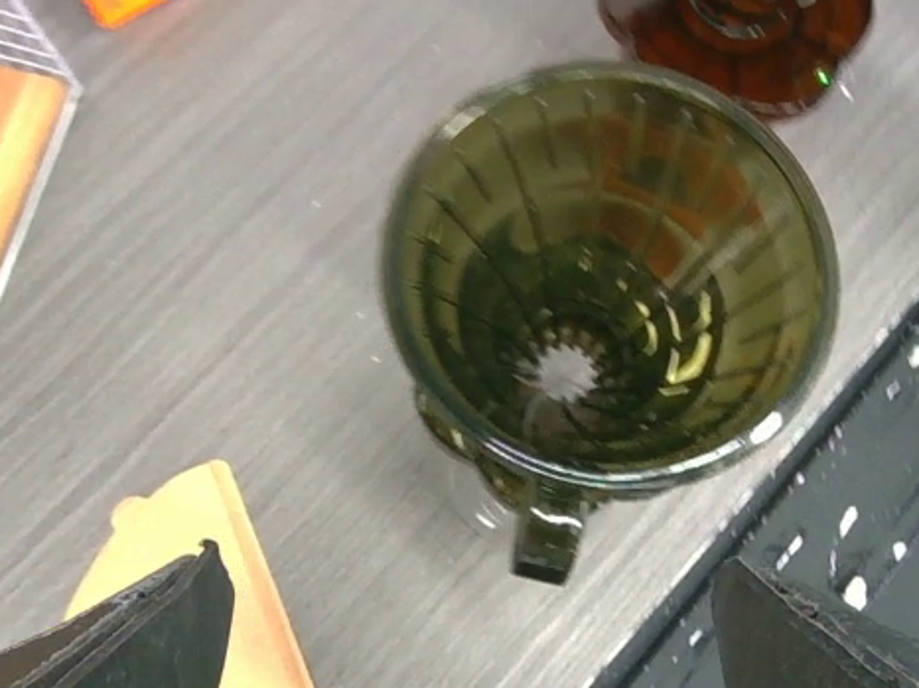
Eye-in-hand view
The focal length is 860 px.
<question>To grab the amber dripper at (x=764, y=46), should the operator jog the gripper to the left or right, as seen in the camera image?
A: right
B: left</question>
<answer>A: right</answer>
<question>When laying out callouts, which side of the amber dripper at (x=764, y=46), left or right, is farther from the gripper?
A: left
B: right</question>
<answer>B: right</answer>
